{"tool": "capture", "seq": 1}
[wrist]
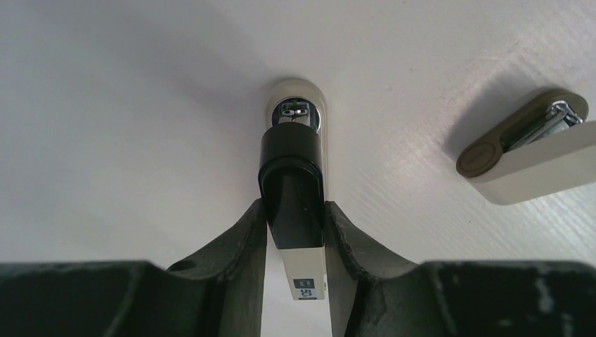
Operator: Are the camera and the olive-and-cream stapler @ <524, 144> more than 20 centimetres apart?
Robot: No.
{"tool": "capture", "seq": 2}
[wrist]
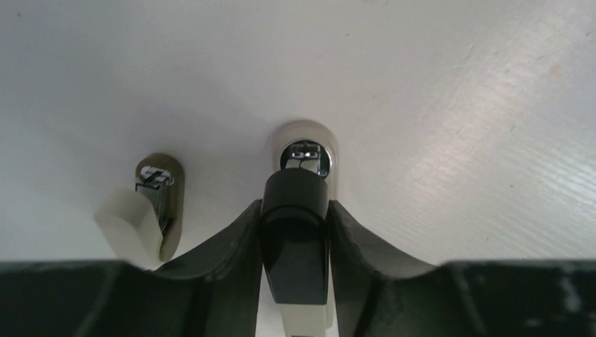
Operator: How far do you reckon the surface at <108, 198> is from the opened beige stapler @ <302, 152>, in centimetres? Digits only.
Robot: 9.8
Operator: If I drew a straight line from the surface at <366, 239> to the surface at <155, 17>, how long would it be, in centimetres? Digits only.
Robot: 14.2
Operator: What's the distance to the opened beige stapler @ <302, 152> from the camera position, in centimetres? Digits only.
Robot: 15.9
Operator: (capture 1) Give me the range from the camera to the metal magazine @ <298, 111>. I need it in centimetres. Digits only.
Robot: 16.6
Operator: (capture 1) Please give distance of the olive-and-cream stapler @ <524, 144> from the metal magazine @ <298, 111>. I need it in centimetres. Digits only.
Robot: 11.8
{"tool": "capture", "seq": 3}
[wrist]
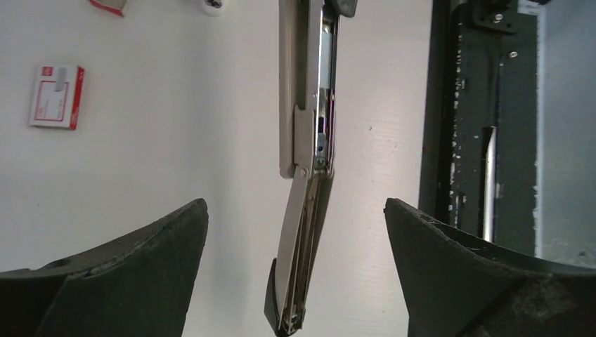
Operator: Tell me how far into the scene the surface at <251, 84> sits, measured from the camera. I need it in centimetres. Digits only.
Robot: 35.5
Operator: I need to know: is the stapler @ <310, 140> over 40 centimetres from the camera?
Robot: No.
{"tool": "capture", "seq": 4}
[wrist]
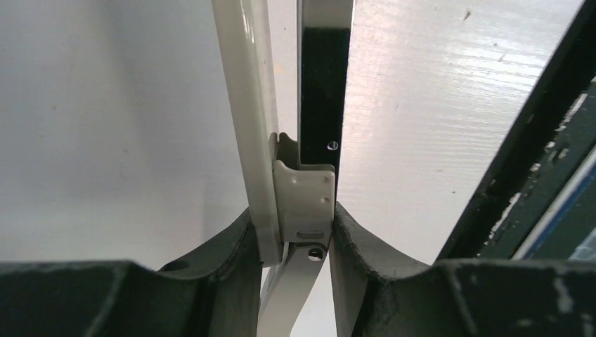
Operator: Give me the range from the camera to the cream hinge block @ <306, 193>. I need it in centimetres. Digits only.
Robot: 10.7
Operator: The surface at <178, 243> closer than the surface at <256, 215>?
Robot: No.
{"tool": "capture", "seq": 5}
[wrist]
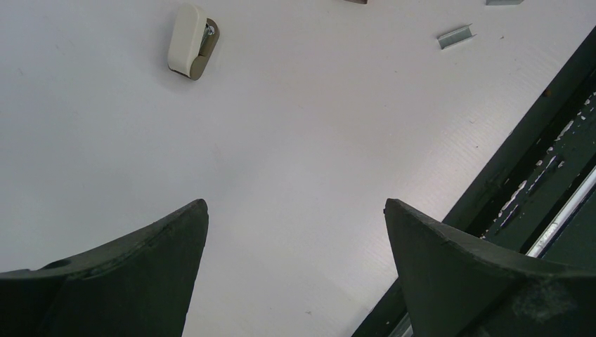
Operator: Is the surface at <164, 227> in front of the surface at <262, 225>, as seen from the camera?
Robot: Yes.
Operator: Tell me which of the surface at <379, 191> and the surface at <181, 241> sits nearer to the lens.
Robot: surface at <181, 241>
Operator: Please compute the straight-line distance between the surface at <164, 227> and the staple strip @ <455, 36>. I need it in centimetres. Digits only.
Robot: 34.2
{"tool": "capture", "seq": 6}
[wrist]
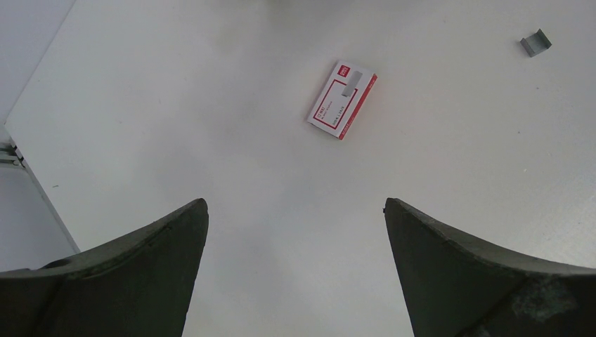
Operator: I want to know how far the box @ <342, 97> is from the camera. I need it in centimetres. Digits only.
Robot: 29.3
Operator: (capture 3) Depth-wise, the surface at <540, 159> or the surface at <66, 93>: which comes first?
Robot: surface at <66, 93>
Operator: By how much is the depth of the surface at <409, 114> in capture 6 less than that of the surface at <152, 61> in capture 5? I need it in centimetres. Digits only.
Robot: 4.8
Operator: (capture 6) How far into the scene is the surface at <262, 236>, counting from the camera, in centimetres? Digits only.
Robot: 31.6
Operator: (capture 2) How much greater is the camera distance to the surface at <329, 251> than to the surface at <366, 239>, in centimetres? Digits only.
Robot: 3.5
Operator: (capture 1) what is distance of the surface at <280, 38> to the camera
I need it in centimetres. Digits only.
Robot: 16.0
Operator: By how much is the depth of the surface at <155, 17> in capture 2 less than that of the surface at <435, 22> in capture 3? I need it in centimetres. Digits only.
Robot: 26.1
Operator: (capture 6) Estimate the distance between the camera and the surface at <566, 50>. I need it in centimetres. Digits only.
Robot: 23.4
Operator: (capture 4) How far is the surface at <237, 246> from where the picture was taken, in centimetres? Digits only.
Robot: 8.8
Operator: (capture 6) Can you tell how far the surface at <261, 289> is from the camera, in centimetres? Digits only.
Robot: 31.2
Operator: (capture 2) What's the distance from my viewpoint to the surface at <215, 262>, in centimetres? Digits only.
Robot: 7.3
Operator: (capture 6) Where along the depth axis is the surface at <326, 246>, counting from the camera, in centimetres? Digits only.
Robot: 29.1
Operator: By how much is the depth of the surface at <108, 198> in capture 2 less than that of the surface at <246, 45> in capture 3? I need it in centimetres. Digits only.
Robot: 21.5
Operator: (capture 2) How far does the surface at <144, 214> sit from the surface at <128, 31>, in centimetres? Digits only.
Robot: 9.2
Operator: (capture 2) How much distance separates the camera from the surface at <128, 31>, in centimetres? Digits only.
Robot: 15.0
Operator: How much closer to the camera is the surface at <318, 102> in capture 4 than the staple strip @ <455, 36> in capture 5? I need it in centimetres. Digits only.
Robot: 22.7
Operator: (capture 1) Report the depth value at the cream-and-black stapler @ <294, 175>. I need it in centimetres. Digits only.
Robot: 12.2
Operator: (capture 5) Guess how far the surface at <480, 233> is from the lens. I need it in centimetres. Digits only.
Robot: 31.5
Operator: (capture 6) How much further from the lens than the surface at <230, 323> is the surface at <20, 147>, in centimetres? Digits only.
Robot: 16.1
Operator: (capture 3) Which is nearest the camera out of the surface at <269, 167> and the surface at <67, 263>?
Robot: surface at <67, 263>
